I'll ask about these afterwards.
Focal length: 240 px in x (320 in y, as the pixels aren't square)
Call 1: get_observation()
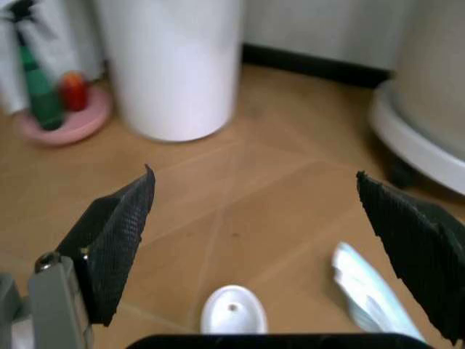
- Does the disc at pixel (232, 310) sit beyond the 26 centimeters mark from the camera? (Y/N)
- Y
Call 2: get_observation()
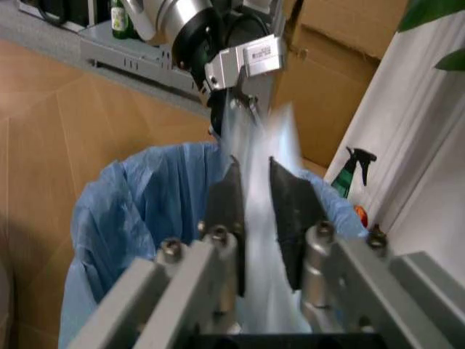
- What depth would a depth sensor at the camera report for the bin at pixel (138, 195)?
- Approx. 25.4 centimeters
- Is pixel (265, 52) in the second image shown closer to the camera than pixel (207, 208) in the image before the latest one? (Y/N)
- Y
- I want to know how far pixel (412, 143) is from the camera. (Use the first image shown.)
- Approx. 54.8 centimeters
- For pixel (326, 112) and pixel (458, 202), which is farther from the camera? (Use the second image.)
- Pixel (326, 112)
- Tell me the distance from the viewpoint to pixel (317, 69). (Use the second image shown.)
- Approx. 93.9 centimeters
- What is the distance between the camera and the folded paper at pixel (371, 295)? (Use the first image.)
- Approx. 38.3 centimeters
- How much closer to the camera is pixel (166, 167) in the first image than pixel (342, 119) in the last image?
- 39.5 centimeters
